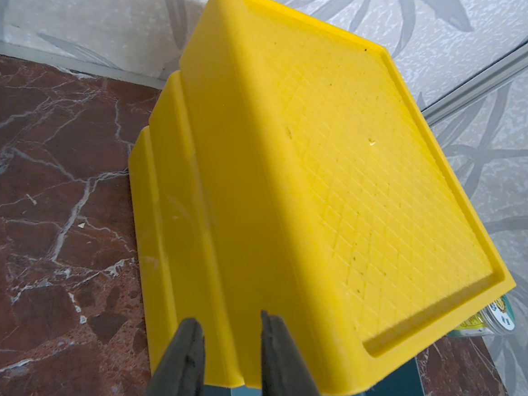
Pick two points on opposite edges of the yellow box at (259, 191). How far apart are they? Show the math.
True span ≈ 20.4 cm
Edge pixels: (183, 53), (368, 388)
Apparent span = √((368 - 183)² + (388 - 53)²) = 383 px
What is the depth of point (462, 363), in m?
0.50
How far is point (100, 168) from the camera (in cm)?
33.1
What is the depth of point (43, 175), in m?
0.30
